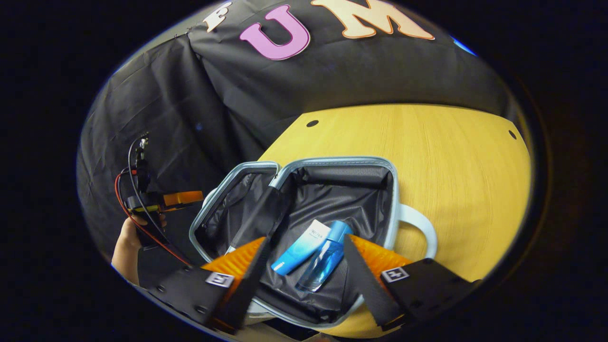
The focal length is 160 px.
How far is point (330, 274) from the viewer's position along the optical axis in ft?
0.668

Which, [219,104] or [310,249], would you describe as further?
[219,104]

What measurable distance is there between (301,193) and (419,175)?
0.946 ft

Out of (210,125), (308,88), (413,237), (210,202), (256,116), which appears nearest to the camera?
(413,237)

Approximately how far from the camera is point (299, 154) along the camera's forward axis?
51.8 cm

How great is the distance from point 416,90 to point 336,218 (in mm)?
597

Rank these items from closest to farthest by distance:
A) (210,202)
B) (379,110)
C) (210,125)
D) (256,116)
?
(210,202), (379,110), (210,125), (256,116)

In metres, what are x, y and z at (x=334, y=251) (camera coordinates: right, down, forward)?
(0.048, 0.138, 0.213)

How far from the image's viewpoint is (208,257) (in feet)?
0.904

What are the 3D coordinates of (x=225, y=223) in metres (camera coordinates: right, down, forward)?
(-0.230, 0.164, 0.387)

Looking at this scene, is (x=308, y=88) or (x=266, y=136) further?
(x=266, y=136)

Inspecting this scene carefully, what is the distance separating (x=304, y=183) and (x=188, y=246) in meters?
0.909

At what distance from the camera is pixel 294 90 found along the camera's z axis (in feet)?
1.929

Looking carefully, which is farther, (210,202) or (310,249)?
(210,202)

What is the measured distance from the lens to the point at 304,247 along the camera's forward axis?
242 millimetres

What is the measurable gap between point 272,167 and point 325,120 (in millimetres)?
344

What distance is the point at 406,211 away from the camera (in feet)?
0.647

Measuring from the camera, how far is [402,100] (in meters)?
0.444

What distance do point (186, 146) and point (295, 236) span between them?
2.272ft

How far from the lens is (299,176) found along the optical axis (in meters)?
0.370

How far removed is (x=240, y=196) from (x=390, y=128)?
1.746ft

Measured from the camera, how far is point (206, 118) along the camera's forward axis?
629 mm

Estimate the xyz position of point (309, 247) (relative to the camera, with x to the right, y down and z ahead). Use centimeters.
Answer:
(1.0, 14.3, 23.8)
